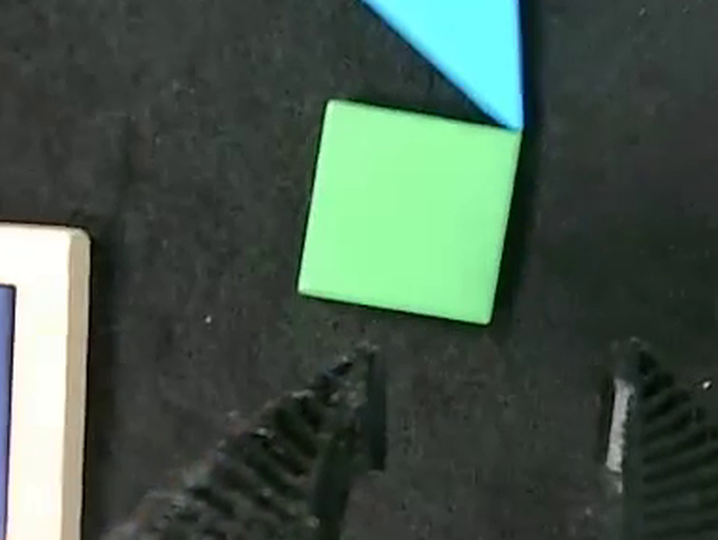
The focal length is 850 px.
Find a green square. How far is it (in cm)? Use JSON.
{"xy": [412, 189], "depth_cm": 15.3}
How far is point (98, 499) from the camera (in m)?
0.16
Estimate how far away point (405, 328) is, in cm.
16.3
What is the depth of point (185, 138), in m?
0.16
